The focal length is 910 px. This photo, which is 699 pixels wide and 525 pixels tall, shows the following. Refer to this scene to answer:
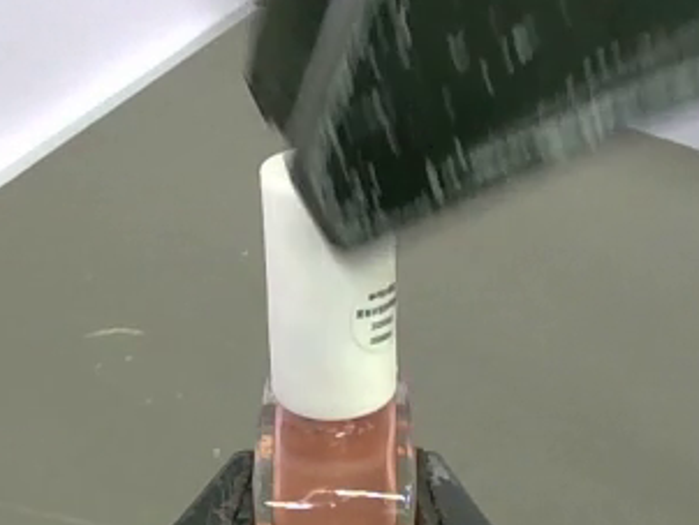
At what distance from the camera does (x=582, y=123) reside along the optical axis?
0.274 ft

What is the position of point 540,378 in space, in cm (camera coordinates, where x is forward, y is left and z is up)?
(61.3, -13.0, -7.9)

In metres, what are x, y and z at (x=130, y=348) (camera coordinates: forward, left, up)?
(0.637, 0.155, -0.061)

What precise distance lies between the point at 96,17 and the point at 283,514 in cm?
81.3

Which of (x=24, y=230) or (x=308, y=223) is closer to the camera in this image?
(x=308, y=223)

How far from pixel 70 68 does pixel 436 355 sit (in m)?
0.45

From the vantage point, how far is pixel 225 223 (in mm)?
735

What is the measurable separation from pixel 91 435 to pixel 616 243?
16.44 inches

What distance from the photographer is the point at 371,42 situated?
0.08 meters

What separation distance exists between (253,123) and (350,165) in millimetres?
764

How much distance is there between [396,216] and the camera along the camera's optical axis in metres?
0.09

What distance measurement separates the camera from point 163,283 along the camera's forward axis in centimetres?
68.5

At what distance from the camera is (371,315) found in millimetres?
106

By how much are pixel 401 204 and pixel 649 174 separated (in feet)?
2.40

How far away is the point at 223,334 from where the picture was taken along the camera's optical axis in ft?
2.12

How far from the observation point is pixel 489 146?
0.08 metres

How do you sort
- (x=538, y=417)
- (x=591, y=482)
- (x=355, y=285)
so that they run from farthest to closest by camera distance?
(x=538, y=417) > (x=591, y=482) > (x=355, y=285)

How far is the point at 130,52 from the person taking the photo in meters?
0.90

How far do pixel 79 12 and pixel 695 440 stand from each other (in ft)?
2.06

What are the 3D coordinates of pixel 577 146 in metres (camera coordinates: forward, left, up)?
(0.085, -0.021, 0.010)

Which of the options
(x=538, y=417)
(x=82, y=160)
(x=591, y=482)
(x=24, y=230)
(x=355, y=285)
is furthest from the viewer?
(x=82, y=160)

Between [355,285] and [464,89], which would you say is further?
[355,285]

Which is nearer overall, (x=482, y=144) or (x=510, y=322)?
(x=482, y=144)
